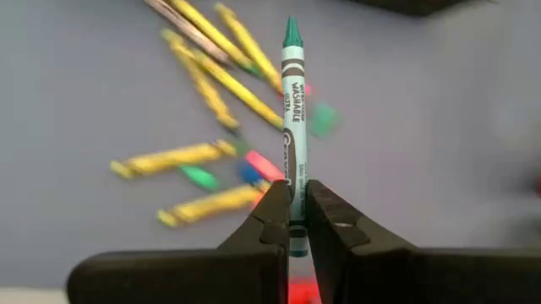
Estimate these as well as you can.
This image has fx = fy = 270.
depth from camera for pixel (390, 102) 24.0 centimetres
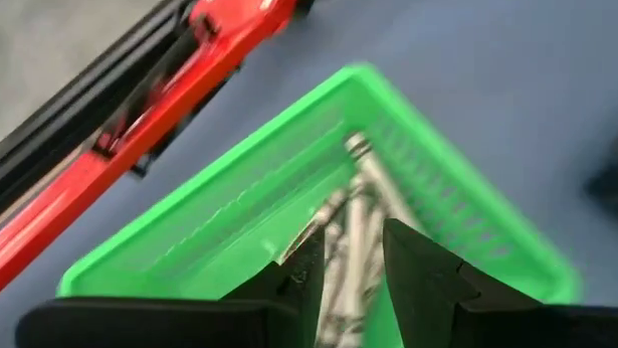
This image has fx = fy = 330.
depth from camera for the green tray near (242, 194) 15.1 centimetres
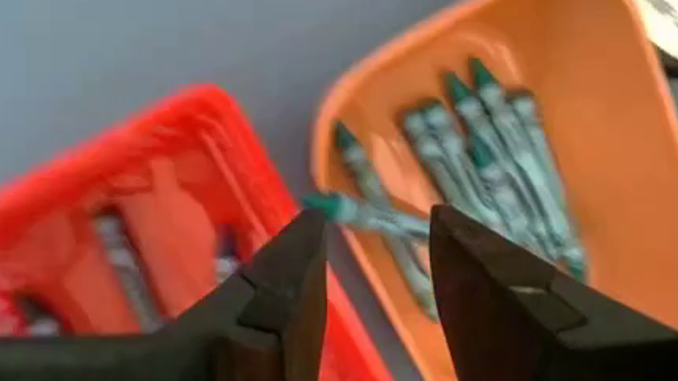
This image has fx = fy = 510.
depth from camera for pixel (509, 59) 19.4 centimetres
